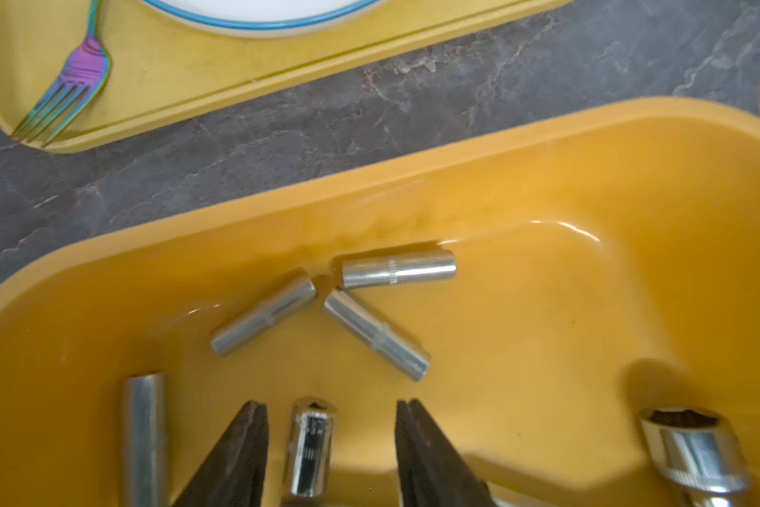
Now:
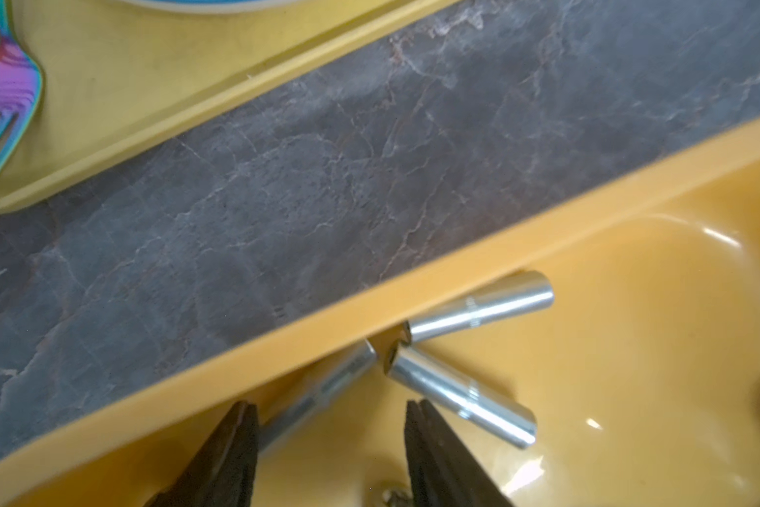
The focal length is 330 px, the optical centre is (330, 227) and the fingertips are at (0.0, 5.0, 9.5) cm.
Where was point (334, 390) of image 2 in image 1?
[280, 314]
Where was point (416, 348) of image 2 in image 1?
[346, 293]
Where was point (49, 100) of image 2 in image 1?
[111, 81]
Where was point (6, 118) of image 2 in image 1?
[80, 89]
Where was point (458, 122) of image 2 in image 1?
[407, 136]
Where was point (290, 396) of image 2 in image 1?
[247, 315]
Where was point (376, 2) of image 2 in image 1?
[356, 44]
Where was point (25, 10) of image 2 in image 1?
[107, 20]
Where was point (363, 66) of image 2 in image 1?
[341, 87]
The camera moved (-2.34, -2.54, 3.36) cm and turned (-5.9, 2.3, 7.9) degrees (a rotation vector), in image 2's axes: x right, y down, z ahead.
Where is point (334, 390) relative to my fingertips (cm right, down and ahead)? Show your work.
In image 1: (280, 314)
Lens distortion: small
Corrected for the turn = (280, 314) rotated by (5.9, -2.3, -7.9) degrees = (278, 286)
Shift in y = 286 - 390 = -104 px
Pixels from centre = 286 - 227 = 59 px
Depth = (focal length * move down - pixels from centre * move ahead) / shift = (330 * (-2.54) - 59 * 3.36) / (-104) = (-838.2 - 198.24) / (-104) = -1036.44 / (-104) = 10.0 cm
Right of the camera ~ 0.1 cm
Down from the camera ~ 4.6 cm
Offset = (right, down, depth) - fingertips = (0.1, 4.6, 10.0) - (0.0, 5.0, 9.5) = (0.1, -0.4, 0.5) cm
Would the fingertips close on that exact spot? maybe
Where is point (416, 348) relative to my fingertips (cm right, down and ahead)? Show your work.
In image 1: (346, 293)
Lens distortion: small
Corrected for the turn = (346, 293) rotated by (5.9, -2.3, -7.9) degrees = (339, 256)
Shift in y = 256 - 348 = -92 px
Pixels from centre = 256 - 227 = 29 px
Depth = (focal length * move down - pixels from centre * move ahead) / shift = (330 * (-2.54) - 29 * 3.36) / (-92) = (-838.2 - 97.44) / (-92) = -935.64 / (-92) = 10.2 cm
Right of the camera ~ 2.7 cm
Down from the camera ~ 3.5 cm
Offset = (right, down, depth) - fingertips = (2.7, 3.5, 10.2) - (0.0, 5.0, 9.5) = (2.7, -1.5, 0.7) cm
Would the fingertips close on that exact spot? maybe
